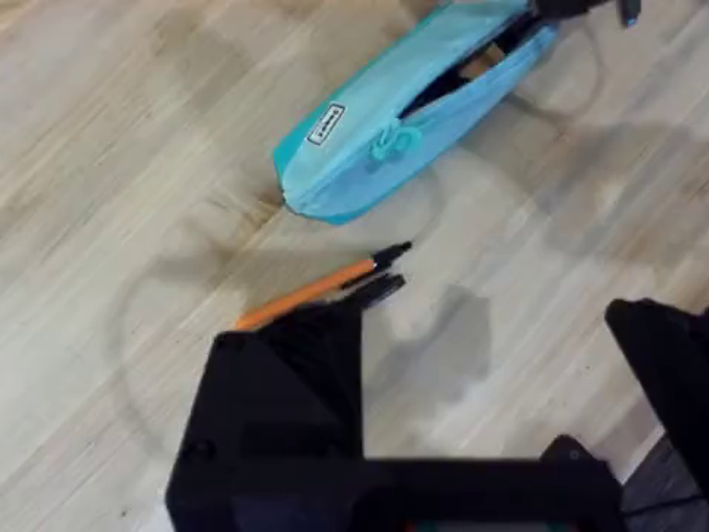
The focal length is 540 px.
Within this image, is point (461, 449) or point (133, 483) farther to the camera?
point (461, 449)

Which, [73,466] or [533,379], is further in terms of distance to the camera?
[533,379]

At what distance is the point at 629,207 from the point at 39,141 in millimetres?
468

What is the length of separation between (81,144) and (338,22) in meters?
0.216

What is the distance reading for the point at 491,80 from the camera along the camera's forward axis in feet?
1.129

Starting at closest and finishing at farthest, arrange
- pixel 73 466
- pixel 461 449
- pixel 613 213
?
1. pixel 73 466
2. pixel 461 449
3. pixel 613 213

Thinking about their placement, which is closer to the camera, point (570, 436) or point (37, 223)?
point (37, 223)

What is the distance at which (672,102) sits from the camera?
1.536 feet

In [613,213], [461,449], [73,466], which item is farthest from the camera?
[613,213]

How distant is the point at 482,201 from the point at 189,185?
22.9 centimetres

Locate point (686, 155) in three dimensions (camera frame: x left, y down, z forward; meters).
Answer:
(-0.290, -0.096, 0.467)

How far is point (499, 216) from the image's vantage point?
17.26 inches

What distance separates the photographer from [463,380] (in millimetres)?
425

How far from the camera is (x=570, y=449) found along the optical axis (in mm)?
424

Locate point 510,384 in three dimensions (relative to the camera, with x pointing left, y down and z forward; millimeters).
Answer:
(-126, 96, 431)

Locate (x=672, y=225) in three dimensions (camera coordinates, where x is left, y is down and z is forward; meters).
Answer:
(-0.275, -0.035, 0.461)

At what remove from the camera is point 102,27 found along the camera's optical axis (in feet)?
1.323

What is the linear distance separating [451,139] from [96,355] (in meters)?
0.295

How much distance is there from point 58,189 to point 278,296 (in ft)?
0.573

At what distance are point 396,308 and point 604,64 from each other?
10.96 inches

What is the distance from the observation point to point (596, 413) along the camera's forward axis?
17.29 inches

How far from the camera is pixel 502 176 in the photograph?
1.446ft

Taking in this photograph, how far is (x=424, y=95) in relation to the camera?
0.366 metres
